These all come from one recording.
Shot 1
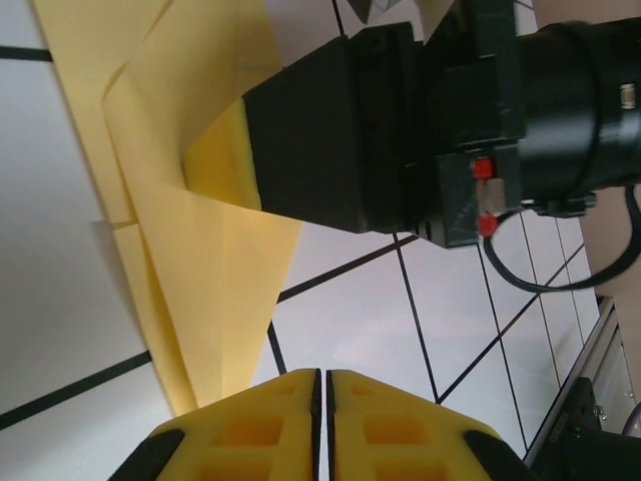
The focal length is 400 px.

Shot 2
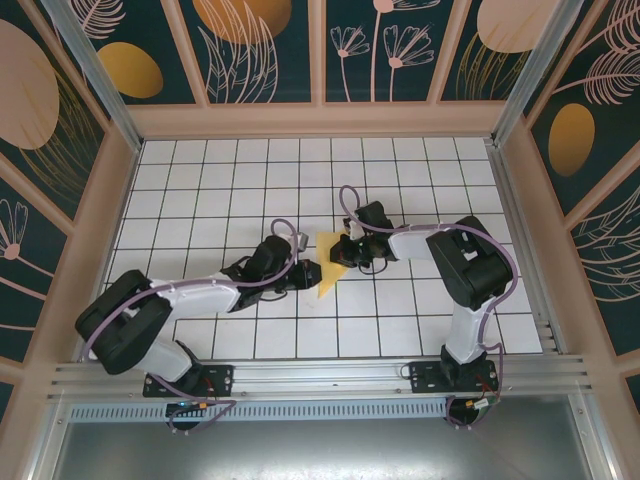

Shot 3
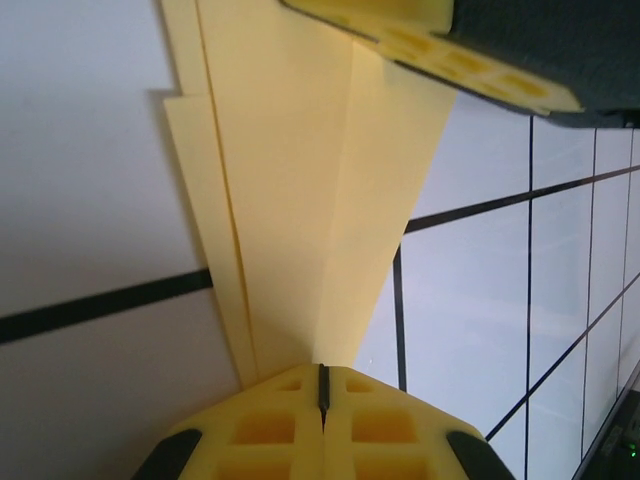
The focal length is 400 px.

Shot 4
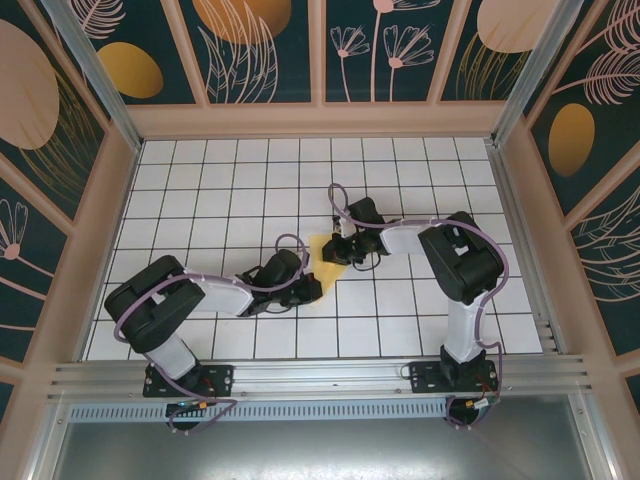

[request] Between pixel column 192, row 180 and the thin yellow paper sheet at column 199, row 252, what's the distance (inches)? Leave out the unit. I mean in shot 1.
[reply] 1.0
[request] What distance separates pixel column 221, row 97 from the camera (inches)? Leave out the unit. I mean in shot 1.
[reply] 6.4
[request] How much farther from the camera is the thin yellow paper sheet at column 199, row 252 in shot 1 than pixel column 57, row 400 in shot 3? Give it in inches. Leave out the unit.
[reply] 3.4
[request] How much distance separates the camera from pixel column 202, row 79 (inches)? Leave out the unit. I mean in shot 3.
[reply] 2.9
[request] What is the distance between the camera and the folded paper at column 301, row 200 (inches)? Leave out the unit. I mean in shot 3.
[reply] 3.6
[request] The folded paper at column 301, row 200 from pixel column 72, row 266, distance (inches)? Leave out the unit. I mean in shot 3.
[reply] 1.9
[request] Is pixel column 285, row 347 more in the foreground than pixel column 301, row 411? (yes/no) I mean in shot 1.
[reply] no
